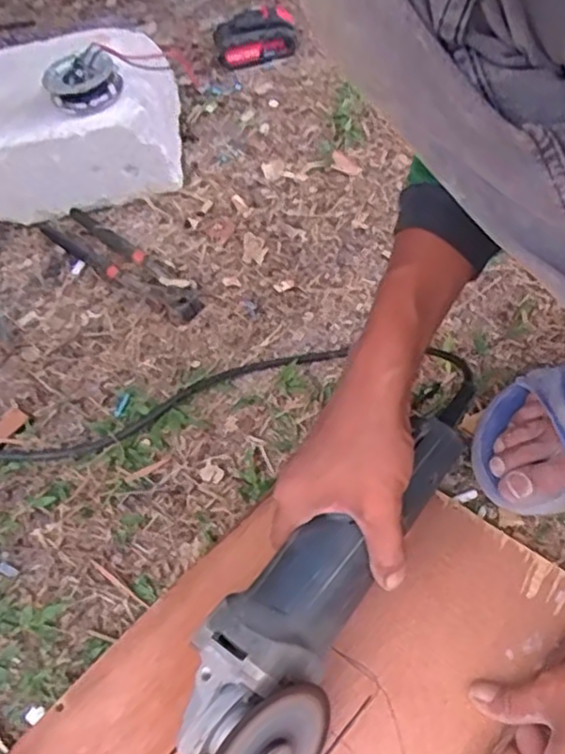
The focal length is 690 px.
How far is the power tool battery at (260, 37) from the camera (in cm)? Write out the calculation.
Edge pixels: (214, 46), (296, 26)
Actual size ≈ 11.2 cm
Apparent size = √((296 - 214)² + (46 - 26)²) = 84 px
Depth = focal length · actual size / apparent size = 690 · 11.2 / 84 = 92.0 cm
